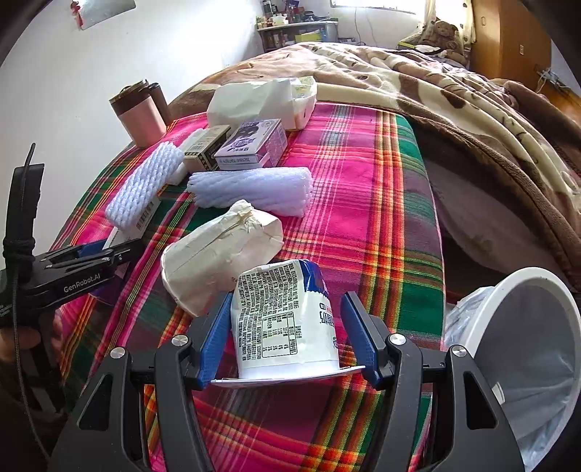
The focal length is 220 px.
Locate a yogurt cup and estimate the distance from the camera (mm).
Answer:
(287, 320), 92 mm

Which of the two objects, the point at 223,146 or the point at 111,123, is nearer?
the point at 223,146

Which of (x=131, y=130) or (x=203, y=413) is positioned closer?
(x=203, y=413)

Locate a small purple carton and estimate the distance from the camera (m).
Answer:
(251, 145), 0.195 m

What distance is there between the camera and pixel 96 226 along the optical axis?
0.801 ft

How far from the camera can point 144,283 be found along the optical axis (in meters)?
0.176

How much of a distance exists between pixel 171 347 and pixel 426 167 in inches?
16.54

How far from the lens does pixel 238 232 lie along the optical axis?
13.7 centimetres

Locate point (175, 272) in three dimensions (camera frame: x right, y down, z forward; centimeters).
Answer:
(-7.5, 2.1, 14.0)

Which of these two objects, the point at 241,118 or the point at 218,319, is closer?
the point at 218,319

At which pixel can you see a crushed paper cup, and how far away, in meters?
(218, 254), 0.135 meters

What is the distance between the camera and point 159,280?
0.574 feet

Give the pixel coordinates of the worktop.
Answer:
[363,189]

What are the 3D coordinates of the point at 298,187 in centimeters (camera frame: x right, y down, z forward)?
(1.1, -4.1, 16.7)

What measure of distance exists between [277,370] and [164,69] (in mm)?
1666

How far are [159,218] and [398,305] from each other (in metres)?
0.242

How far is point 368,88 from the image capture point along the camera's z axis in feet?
1.514

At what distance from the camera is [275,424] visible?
0.101 metres

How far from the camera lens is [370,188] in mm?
189

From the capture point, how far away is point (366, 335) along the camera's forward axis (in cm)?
8.0

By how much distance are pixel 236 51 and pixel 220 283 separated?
7.113ft

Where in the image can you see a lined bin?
[523,349]
